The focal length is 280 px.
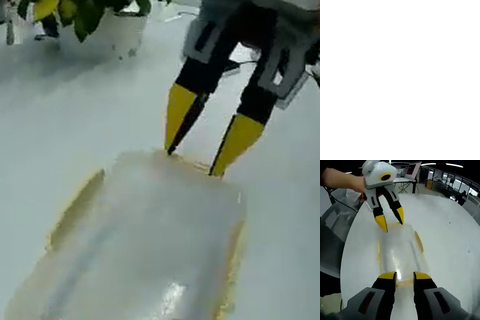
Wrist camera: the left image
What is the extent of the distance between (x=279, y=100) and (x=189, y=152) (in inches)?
7.96

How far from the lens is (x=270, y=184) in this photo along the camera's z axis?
0.338 metres

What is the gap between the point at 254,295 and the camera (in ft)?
0.722

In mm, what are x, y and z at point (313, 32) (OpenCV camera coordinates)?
(108, -89, 158)

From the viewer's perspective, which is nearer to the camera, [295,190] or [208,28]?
[208,28]

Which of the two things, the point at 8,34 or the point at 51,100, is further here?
the point at 8,34

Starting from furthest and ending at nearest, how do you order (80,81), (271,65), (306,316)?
(80,81) > (306,316) > (271,65)

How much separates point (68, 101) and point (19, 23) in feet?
1.406

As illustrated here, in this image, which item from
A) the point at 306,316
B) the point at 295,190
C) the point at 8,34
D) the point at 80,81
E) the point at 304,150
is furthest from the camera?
the point at 8,34

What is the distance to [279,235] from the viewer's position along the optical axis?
0.276 meters

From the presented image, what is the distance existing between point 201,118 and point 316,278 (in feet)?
0.937

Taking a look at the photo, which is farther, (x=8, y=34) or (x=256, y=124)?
(x=8, y=34)

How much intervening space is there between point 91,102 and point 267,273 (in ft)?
1.160

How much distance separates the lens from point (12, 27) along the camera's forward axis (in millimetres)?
645

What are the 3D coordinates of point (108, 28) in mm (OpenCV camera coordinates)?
(-97, -273, 529)

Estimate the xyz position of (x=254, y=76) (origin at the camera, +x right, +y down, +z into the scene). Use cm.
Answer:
(6.4, -5.7, 17.6)

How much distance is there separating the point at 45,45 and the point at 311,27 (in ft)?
2.263

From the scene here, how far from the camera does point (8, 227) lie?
240 millimetres

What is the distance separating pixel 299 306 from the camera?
0.214 metres

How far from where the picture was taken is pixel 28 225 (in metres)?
0.246

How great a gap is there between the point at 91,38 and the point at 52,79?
0.125 m

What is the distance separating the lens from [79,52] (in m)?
0.580

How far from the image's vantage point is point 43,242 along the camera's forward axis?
0.769 feet
